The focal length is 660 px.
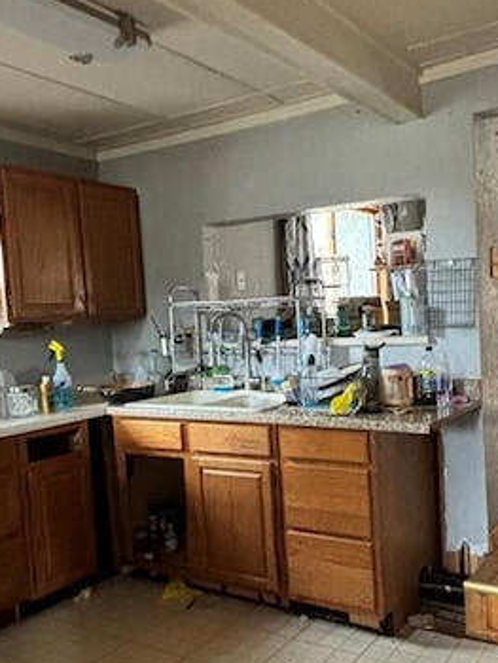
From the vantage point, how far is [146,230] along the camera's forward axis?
3995mm

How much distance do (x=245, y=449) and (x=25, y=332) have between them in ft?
5.06

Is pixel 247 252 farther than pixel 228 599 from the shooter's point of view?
Yes

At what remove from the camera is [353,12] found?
240 cm

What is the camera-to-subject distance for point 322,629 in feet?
8.78

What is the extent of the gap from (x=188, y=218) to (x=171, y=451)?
136 cm

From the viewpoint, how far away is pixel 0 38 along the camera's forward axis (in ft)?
8.46

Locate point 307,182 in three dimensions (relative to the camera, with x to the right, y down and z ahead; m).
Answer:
(0.30, -0.72, 3.31)

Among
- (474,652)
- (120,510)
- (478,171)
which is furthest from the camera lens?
(120,510)

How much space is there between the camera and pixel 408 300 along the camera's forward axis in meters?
3.07

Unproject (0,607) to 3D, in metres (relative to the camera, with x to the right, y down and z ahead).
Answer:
(-1.06, 1.20, 2.88)

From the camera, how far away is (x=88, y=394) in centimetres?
382

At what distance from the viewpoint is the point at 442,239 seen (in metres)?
2.91

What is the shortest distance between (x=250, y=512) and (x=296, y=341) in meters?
0.97

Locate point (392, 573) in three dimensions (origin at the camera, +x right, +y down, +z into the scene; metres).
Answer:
(0.59, 0.99, 2.61)

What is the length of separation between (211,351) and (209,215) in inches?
29.6

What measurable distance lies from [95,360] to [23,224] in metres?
0.99

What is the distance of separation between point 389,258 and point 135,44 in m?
1.43

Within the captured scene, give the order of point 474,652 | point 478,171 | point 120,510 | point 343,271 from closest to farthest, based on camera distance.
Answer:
point 474,652, point 478,171, point 120,510, point 343,271

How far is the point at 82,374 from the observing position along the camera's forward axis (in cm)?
400

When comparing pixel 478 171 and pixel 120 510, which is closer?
pixel 478 171

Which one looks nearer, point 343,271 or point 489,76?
point 489,76

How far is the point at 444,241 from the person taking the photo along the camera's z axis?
9.54 ft
